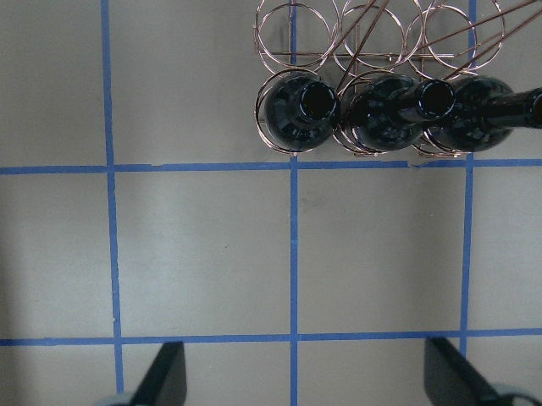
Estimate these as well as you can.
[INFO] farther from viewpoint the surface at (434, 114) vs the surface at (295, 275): The surface at (295, 275)
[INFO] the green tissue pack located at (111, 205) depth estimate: Not in this picture
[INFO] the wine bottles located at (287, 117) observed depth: 33.6 cm
